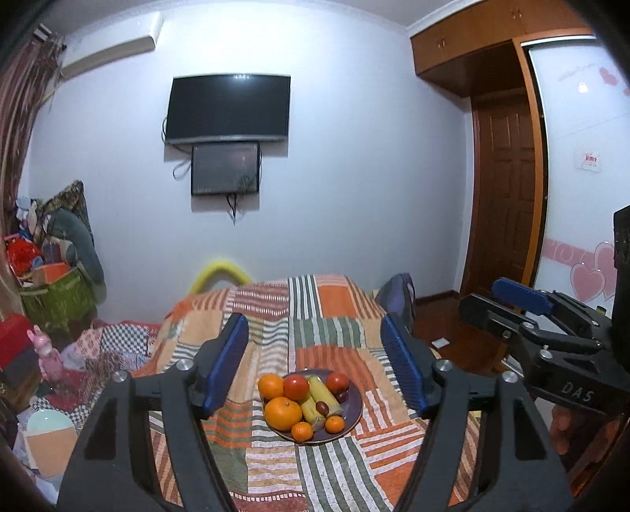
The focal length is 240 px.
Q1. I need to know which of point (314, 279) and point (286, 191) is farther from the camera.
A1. point (286, 191)

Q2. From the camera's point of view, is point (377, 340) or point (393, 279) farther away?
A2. point (393, 279)

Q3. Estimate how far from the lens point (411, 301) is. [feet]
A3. 5.3

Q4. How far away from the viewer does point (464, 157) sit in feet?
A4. 6.1

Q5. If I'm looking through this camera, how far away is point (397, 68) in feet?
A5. 4.7

